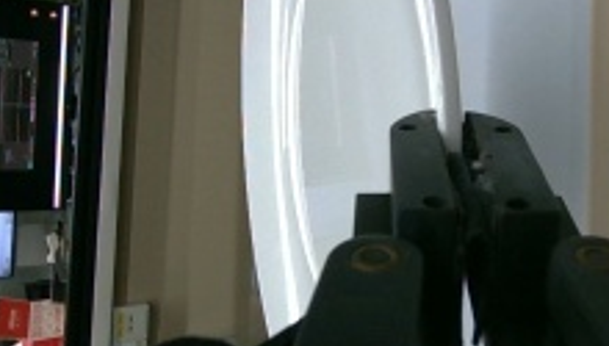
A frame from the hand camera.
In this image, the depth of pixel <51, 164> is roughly 1.87m.
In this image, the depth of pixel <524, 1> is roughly 0.28m.
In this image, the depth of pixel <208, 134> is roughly 1.63m.
